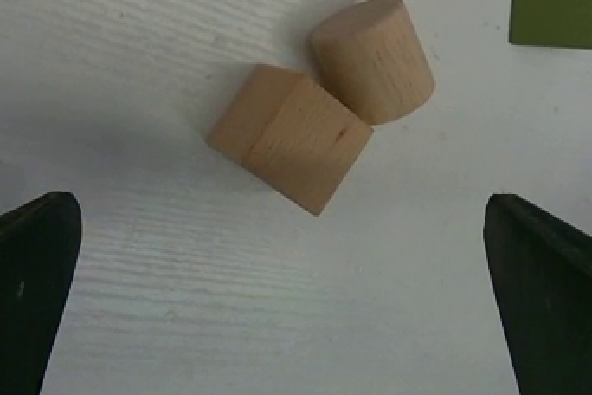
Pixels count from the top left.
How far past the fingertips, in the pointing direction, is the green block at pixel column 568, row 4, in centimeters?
Around 10.8 cm to go.
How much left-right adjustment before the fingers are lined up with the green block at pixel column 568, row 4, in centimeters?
9.8 cm right or so.
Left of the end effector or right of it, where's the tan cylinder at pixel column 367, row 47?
Hmm, right.
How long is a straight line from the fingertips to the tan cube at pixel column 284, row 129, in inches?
I'd put it at 1.5 in.
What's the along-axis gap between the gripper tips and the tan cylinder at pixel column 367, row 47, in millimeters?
62 mm more.
